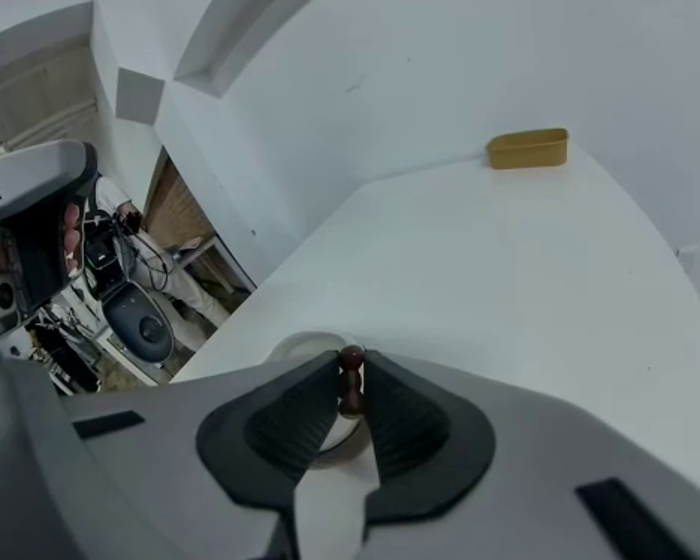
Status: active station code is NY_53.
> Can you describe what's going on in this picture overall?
A gripper with dark jaws reaches over a white table beside a plain white wall. A yellowish container sits on the table, and a round whitish item is partly hidden behind the jaws. On the left there is other equipment and a person in light-coloured clothing in a cluttered room.
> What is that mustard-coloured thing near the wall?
It is a small open tray or container.
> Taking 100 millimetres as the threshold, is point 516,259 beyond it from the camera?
yep
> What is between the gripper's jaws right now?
A small reddish-brown, knobbly object
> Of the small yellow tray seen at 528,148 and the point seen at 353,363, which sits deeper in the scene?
the small yellow tray
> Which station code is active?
The active station code is NY_53.
